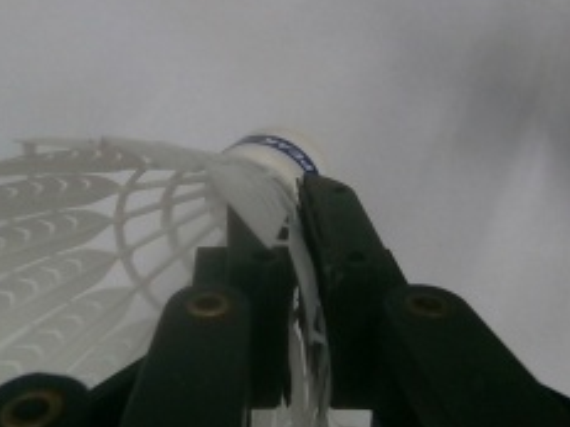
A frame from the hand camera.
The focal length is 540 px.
> Need depth of the white table seen at (82, 13) from the camera.
225mm.
> Using depth, how far is pixel (356, 124) from the white table seen at (82, 13)?
Best guess: 138mm.
> Pixel (280, 299) or pixel (521, 90), which one's closer?
Closer: pixel (280, 299)
> does pixel (492, 82) exceed 130mm in distance from the camera
yes
> Which lies at a shorter distance from the camera: pixel (452, 129) or pixel (164, 43)?
I'd say pixel (164, 43).
> Can you tell how far pixel (366, 23) is from the camera?
It's roughly 291mm from the lens.
> What's the depth to pixel (356, 124)?
267mm.
